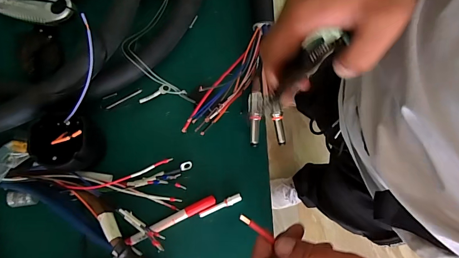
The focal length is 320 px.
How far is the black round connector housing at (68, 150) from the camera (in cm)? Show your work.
Edge pixels: (27, 142), (105, 142)
Physical size ≈ 9.5 cm
Size in the image = 105 − 27 = 78 px
Depth = focal length × physical size ÷ size in the image = 320 × 9.5 ÷ 78 = 39.0 cm
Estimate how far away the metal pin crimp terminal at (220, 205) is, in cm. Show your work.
Edge pixels: (198, 215), (241, 196)
Physical size ≈ 5.9 cm
Size in the image = √((241 − 198)² + (215 − 196)²) = 47 px
Depth = focal length × physical size ÷ size in the image = 320 × 5.9 ÷ 47 = 40.2 cm
